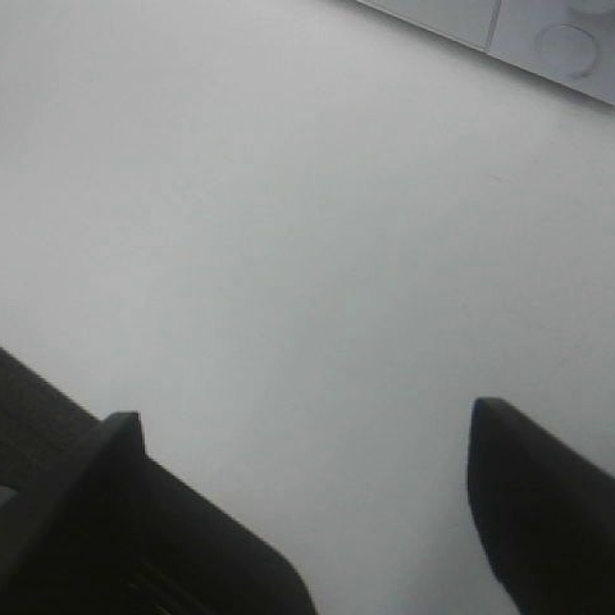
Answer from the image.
Query: Where should a highlight box go to cover the microwave at column 600, row 48, right or left?
Result: Right
Query: Seen from the wrist camera, if a straight sideways move brings the gripper against the round button at column 569, row 50, which side of the round button at column 569, row 50, left or right, stays untouched?
Result: Right
